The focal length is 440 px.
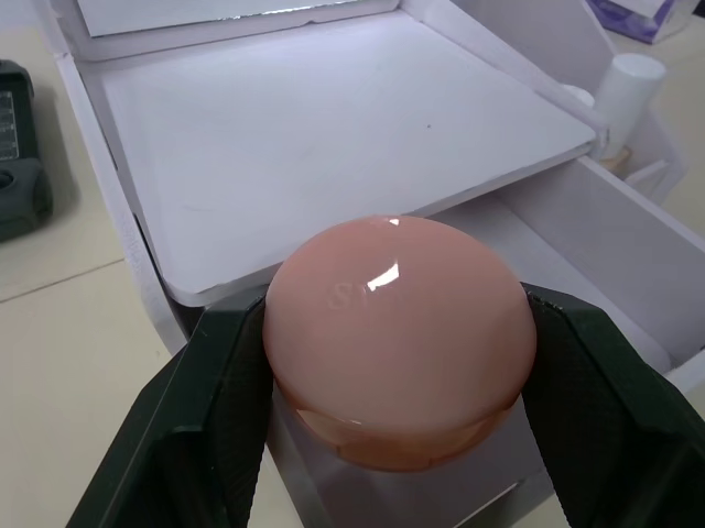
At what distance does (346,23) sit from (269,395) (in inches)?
7.53

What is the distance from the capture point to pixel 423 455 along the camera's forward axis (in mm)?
77

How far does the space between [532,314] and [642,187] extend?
209mm

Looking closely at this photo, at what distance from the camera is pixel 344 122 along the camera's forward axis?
0.160 metres

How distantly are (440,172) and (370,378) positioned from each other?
0.283 ft

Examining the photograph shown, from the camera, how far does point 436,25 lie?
0.690 ft

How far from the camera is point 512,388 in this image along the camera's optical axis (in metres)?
0.078

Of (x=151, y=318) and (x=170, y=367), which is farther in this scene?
(x=151, y=318)

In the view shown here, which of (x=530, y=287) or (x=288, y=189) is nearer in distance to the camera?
(x=530, y=287)

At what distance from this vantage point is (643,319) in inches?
6.03

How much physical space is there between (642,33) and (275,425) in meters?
0.634

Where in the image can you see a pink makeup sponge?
(400, 334)

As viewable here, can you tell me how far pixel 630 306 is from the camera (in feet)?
0.514

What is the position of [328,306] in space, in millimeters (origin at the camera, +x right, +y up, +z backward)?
(-4, -9, -87)

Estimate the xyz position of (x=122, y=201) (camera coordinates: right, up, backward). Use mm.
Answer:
(-64, 17, -120)

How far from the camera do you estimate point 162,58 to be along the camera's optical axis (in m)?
0.186

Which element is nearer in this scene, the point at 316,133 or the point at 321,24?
the point at 316,133

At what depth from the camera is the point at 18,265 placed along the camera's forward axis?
0.860ft
